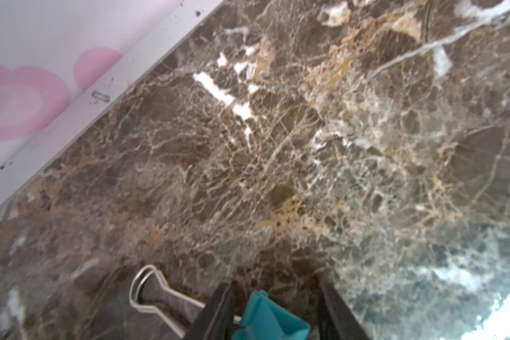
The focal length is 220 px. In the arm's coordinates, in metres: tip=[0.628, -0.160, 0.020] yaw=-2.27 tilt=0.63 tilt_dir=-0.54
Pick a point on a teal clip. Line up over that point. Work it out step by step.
Teal clip: at (268, 326)
Going straight down, the gripper lands at: (275, 294)
Offset right in the picture ≈ -0.001 m
Offset up in the picture ≈ -0.008 m
Picture right, in the arm's axes = (cos(yaw), sin(yaw)) = (cos(-2.27), sin(-2.27)) = (-0.644, -0.765)
Picture up, in the arm's axes = (-sin(yaw), cos(yaw)) = (0.765, -0.644)
Move = offset right * picture right + offset up * picture up = -0.001 * (-0.644, -0.765) + (-0.008) * (0.765, -0.644) = (-0.005, 0.006) m
New position = tip + move = (0.628, -0.160) + (-0.005, 0.006) = (0.623, -0.154) m
Distance to move = sqrt((-0.005)^2 + 0.006^2) = 0.008 m
Lined up before the move (within 0.02 m)? 0.008 < 0.02, so yes
